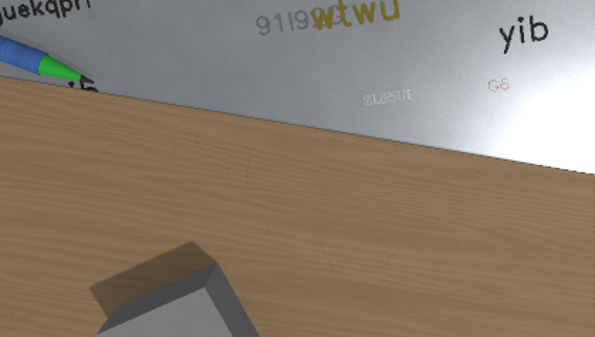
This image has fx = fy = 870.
From the look of it, point <527, 194> is 31.2 cm from the camera.
Relative to the camera, point <411, 171> sits at a depth of 31.5 cm.
From the lens, point <166, 314> is about 31.7 cm away.
Point <161, 110> is at a depth of 31.9 cm.
From point <487, 0> to point <148, 125> it is 12.8 cm.
The estimated depth of point <148, 125> from the camera is 32.1 cm.
